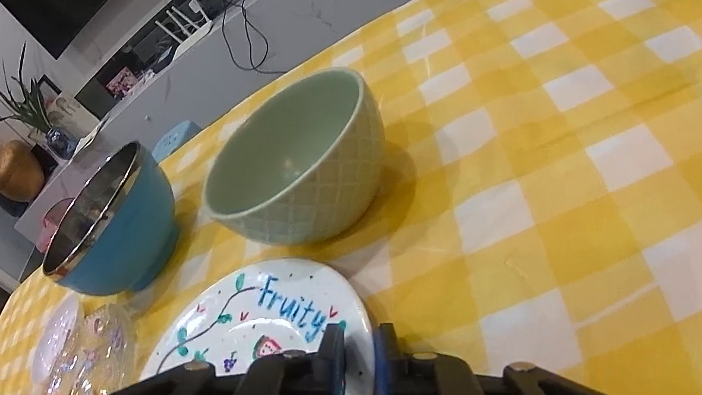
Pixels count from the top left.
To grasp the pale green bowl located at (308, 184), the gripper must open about 8.2 centimeters.
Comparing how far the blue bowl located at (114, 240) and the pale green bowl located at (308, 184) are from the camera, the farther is the blue bowl.
